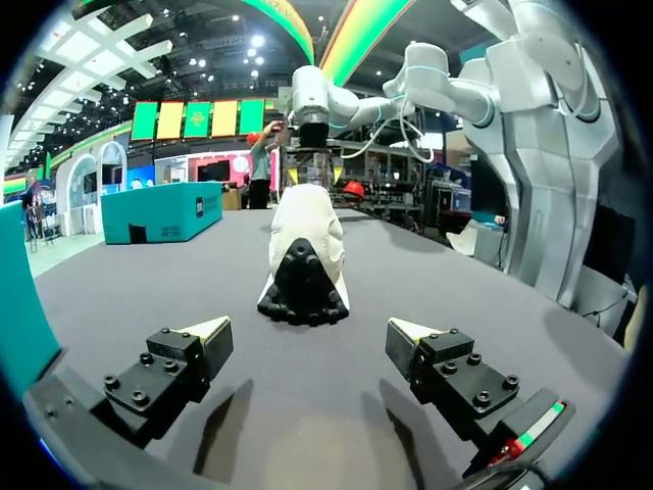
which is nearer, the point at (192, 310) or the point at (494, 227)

The point at (192, 310)

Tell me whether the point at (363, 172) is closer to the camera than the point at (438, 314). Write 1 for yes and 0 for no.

0

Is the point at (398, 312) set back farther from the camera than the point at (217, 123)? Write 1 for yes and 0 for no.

0

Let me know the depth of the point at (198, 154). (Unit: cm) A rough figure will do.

443 centimetres

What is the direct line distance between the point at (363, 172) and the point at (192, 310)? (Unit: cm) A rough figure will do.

278 centimetres

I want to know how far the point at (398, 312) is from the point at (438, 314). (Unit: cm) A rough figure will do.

5 centimetres

